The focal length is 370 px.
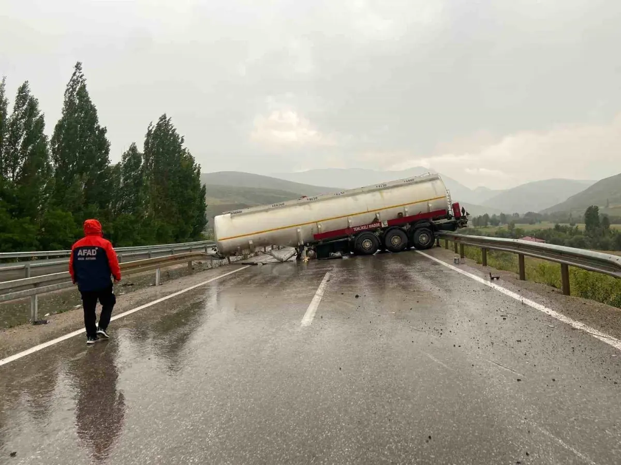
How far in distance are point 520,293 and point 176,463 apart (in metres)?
6.87

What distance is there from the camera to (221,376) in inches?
148

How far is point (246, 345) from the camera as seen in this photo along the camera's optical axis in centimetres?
474

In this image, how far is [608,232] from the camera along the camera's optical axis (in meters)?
78.8

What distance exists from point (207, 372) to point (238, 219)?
1371cm

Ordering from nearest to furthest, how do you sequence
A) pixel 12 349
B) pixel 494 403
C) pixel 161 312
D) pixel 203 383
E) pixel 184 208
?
1. pixel 494 403
2. pixel 203 383
3. pixel 12 349
4. pixel 161 312
5. pixel 184 208

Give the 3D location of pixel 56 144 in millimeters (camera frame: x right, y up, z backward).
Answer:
(-20878, 7215, -30297)

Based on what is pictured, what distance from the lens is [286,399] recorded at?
3.20m

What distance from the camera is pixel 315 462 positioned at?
7.67ft

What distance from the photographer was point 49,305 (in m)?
9.24

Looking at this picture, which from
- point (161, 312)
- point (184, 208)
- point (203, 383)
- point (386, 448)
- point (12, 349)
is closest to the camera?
point (386, 448)

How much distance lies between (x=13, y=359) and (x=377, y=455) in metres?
4.80

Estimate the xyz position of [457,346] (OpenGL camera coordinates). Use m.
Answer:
(1.73, -1.35, -4.34)

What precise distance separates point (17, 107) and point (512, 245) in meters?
33.9

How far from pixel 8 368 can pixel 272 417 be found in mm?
3591

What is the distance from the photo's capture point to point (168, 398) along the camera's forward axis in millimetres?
3334

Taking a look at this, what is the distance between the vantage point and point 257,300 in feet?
25.8

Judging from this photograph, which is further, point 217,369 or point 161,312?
point 161,312

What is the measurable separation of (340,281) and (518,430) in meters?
7.37

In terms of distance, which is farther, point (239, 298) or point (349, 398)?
point (239, 298)

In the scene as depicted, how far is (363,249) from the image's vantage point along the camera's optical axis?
58.6 feet

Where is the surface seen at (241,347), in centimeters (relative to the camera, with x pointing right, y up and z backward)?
(-88, -147, -469)

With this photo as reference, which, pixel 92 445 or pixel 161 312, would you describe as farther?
pixel 161 312
